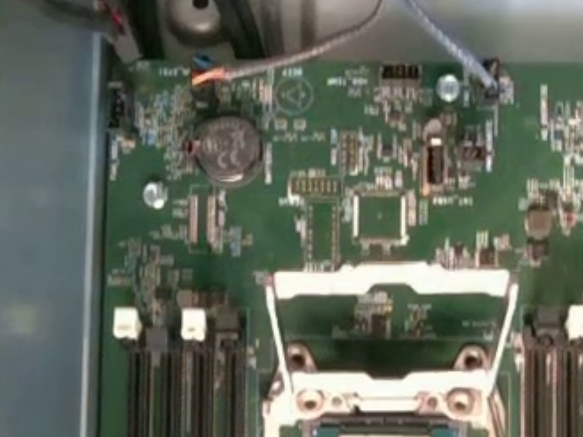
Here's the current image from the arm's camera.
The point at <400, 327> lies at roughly 22.2 cm from the camera.
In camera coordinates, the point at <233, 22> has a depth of 24.2 cm.
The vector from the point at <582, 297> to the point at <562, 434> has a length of 4.3 cm.
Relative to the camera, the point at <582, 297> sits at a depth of 21.7 cm.
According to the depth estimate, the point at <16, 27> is 18.1 cm from the camera.
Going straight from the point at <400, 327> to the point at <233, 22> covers 11.7 cm.
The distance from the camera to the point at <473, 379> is 20.4 cm.
